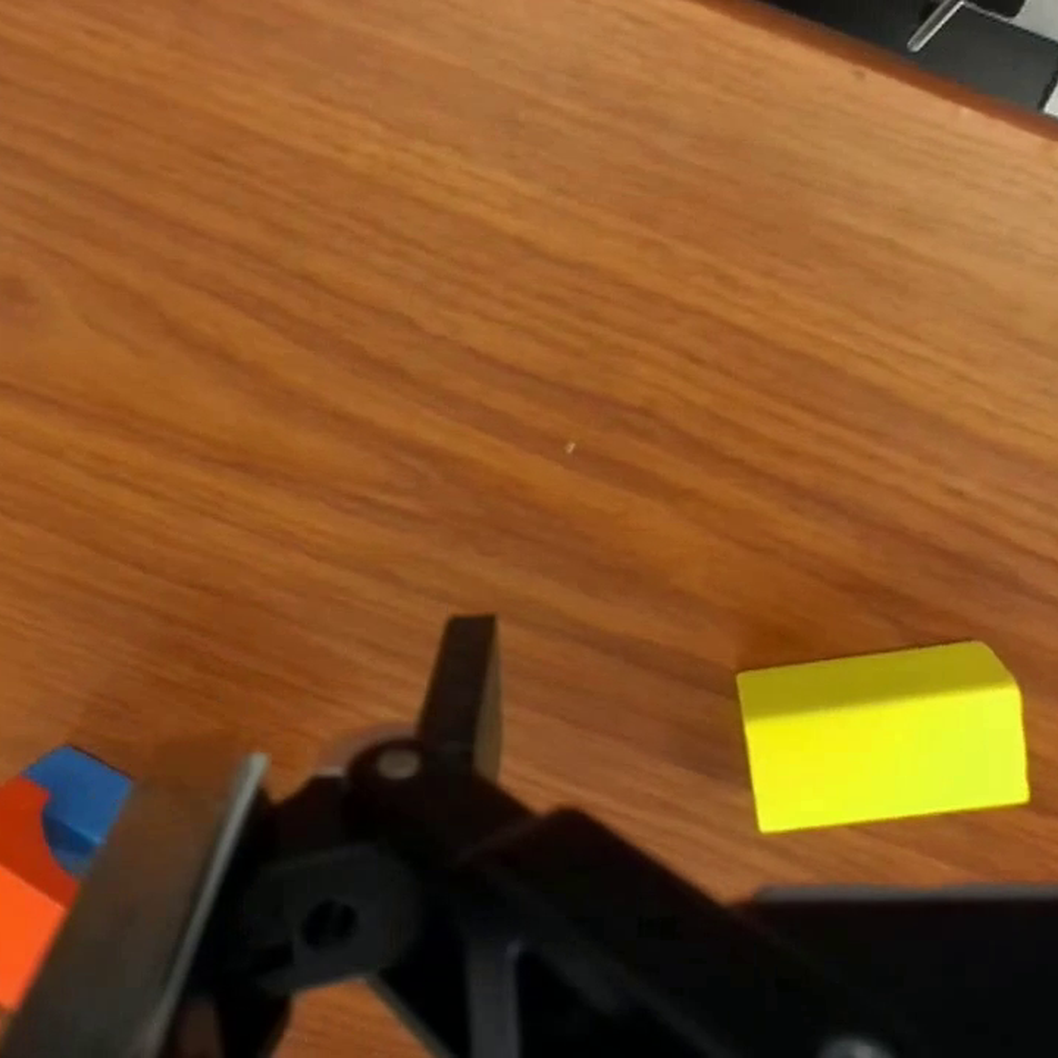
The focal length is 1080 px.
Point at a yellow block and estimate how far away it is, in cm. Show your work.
Position in the image: (883, 732)
Edge pixels: (748, 751), (1022, 719)
Size in the image = √((1022 − 748)² + (751 − 719)²) = 276 px
True size ≈ 6.2 cm
Distance from the camera = focal length × true size ÷ size in the image = 1080 × 6.2 ÷ 276 = 24.3 cm
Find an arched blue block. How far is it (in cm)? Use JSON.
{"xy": [87, 788], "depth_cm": 27.7}
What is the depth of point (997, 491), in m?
0.258
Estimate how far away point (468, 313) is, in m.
0.258
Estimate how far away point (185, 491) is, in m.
0.271
